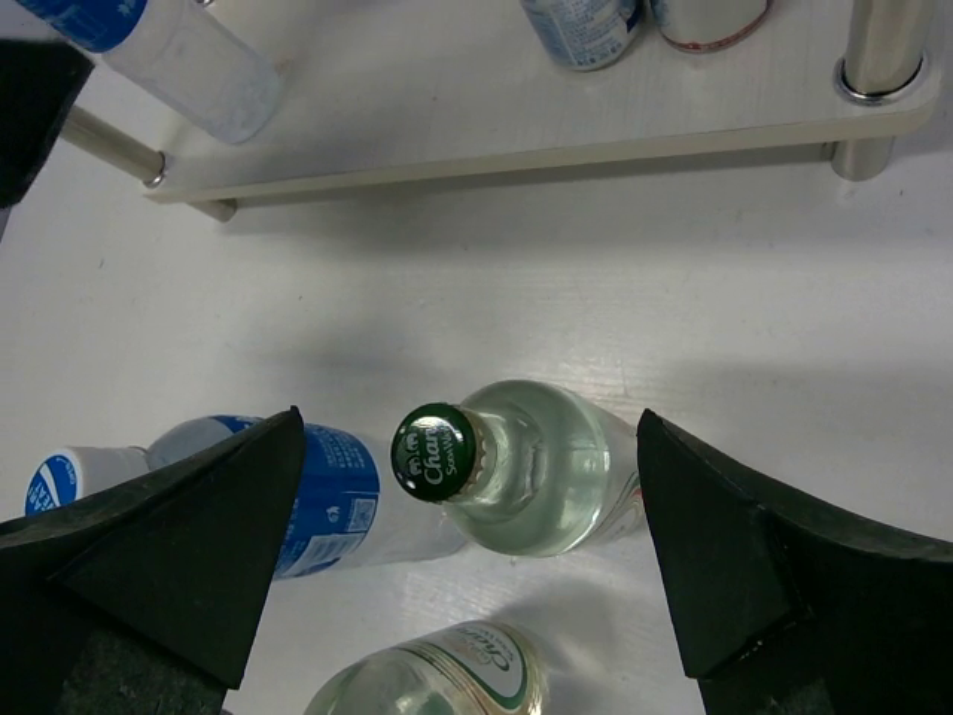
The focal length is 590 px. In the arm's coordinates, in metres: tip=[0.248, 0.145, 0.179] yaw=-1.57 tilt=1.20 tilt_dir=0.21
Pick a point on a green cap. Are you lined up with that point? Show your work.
Green cap: at (435, 440)
Going straight down, the gripper lands at: (502, 436)
Offset right in the image ≈ -0.013 m
Offset up in the image ≈ -0.002 m
Image right, in the arm's axes = (cos(yaw), sin(yaw)) = (cos(-1.57), sin(-1.57)) = (0.001, -1.000)
Image up, in the arm's axes = (-sin(yaw), cos(yaw)) = (1.000, 0.001)
Move = offset right × image right + offset up × image up = -0.013 × (0.001, -1.000) + (-0.002) × (1.000, 0.001) = (-0.002, 0.013) m
Target = tip + move = (0.248, 0.145) + (-0.002, 0.013) = (0.246, 0.158) m
Length of the move = √((-0.002)² + 0.013²) = 0.013 m
Lined up (within 0.02 m)? 0.013 < 0.02, so yes
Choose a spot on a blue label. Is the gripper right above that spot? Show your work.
Blue label: at (97, 26)
Going straight down, the gripper lands at: (502, 436)
Offset right in the image ≈ -0.223 m
Offset up in the image ≈ 0.224 m
Image right, in the arm's axes = (cos(yaw), sin(yaw)) = (cos(-1.57), sin(-1.57)) = (0.001, -1.000)
Image up, in the arm's axes = (-sin(yaw), cos(yaw)) = (1.000, 0.001)
Move = offset right × image right + offset up × image up = -0.223 × (0.001, -1.000) + 0.224 × (1.000, 0.001) = (0.224, 0.223) m
Target = tip + move = (0.248, 0.145) + (0.224, 0.223) = (0.472, 0.368) m
Length of the move = √(0.224² + 0.223²) = 0.316 m
Lined up (within 0.02 m)? 0.316 ≥ 0.02, so no
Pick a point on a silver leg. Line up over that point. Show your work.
Silver leg: at (882, 60)
Going straight down, the gripper lands at: (502, 436)
Offset right in the image ≈ 0.118 m
Offset up in the image ≈ 0.136 m
Image right, in the arm's axes = (cos(yaw), sin(yaw)) = (cos(-1.57), sin(-1.57)) = (0.001, -1.000)
Image up, in the arm's axes = (-sin(yaw), cos(yaw)) = (1.000, 0.001)
Move = offset right × image right + offset up × image up = 0.118 × (0.001, -1.000) + 0.136 × (1.000, 0.001) = (0.136, -0.118) m
Target = tip + move = (0.248, 0.145) + (0.136, -0.118) = (0.384, 0.027) m
Length of the move = √(0.136² + (-0.118)²) = 0.180 m
Lined up to begin with (within 0.02 m)? 0.180 ≥ 0.02, so no
